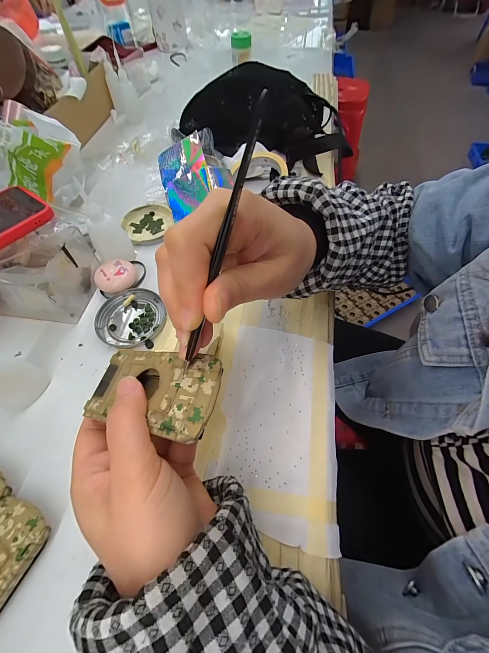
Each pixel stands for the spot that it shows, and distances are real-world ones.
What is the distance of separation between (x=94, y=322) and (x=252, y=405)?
0.671ft

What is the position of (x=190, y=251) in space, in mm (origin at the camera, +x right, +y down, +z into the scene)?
(-23, -32, 110)

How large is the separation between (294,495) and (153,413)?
14.8 cm

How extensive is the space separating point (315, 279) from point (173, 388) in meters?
0.136

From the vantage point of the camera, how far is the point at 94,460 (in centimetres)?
15.4

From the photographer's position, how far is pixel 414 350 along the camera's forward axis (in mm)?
266

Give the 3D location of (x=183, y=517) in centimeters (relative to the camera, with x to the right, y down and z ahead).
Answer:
(-2.9, 9.0, 12.3)

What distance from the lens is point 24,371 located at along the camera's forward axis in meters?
0.248

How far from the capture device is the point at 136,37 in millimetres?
931

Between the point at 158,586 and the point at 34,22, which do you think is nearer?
the point at 158,586

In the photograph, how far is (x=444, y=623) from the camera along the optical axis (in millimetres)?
190

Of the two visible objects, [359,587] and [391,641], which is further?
[359,587]

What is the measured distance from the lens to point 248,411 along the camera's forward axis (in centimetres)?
25.4

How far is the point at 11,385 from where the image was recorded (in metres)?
0.240

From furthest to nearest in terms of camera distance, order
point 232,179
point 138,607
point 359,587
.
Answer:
1. point 232,179
2. point 359,587
3. point 138,607

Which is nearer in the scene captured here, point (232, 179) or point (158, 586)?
point (158, 586)

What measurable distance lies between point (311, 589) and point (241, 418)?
124mm

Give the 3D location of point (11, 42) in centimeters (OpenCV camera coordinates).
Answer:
(-34.7, -42.2, 38.8)

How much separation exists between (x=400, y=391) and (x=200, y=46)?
1.191 metres

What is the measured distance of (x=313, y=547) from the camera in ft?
0.657

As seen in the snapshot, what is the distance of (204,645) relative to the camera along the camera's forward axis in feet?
0.322

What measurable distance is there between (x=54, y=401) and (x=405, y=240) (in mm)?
409

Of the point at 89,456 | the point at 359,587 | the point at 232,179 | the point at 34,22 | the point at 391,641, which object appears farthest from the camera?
the point at 34,22
